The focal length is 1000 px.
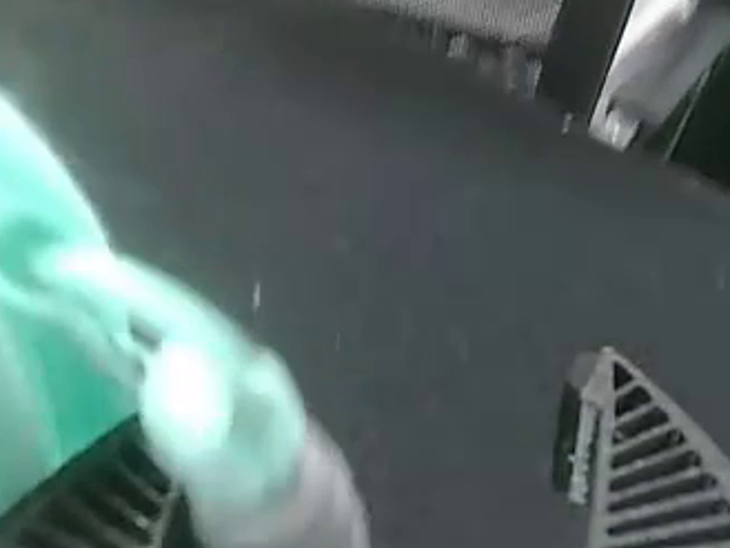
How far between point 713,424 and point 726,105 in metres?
1.192

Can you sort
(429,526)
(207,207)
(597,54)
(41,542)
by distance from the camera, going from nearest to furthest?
(41,542) < (429,526) < (207,207) < (597,54)

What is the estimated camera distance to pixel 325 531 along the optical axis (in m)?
0.120

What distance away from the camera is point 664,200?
1.362 ft

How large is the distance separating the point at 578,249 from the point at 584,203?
28mm

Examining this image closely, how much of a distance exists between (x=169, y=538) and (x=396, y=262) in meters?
0.261

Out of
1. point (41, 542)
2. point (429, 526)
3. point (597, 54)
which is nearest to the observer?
point (41, 542)

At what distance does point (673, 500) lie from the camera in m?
0.099

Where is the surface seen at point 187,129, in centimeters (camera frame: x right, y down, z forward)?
(-7.0, -5.7, 39.6)

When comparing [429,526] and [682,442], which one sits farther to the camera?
[429,526]

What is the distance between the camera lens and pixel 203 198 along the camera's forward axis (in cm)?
37.0

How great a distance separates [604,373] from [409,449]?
0.193 metres

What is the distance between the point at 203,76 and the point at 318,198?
86mm

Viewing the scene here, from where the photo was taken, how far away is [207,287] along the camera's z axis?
0.340m

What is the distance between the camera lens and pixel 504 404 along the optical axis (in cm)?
32.8

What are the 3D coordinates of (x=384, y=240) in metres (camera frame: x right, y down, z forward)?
(0.007, -0.012, 0.371)

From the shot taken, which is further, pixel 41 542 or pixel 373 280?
pixel 373 280

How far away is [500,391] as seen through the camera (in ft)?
1.088

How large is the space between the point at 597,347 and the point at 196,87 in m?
0.193

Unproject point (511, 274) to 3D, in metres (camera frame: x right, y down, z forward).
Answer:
(0.054, 0.000, 0.371)

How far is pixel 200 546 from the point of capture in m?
0.116

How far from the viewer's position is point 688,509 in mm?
98

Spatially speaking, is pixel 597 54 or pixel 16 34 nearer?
pixel 16 34
